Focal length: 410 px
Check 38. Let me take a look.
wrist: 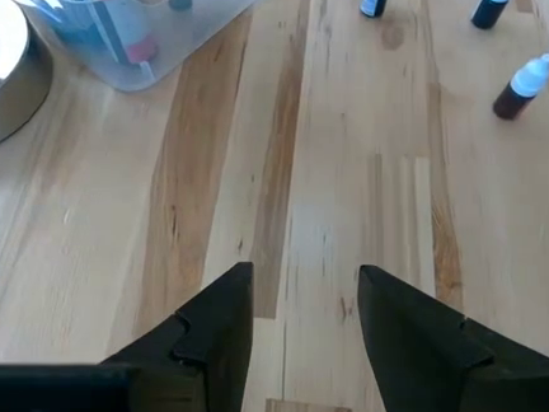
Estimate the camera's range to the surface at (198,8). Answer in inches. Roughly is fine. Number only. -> 11
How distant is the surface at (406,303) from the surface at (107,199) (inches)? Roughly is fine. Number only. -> 9
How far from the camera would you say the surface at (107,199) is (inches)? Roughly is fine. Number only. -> 10
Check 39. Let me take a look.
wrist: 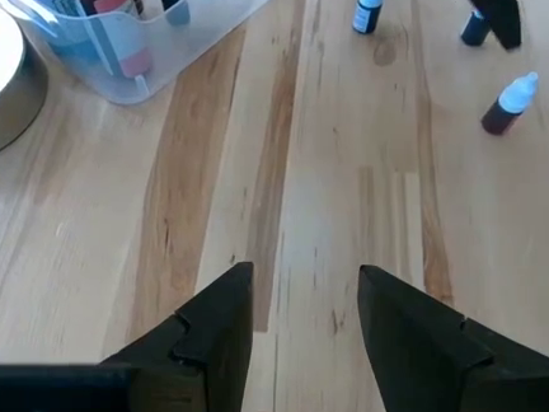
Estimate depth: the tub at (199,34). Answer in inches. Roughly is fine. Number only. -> 12
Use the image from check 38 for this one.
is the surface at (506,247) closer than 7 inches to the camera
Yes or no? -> No
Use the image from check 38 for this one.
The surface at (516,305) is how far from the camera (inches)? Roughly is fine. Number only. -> 9
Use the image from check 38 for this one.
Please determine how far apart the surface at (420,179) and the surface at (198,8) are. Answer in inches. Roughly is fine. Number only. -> 8
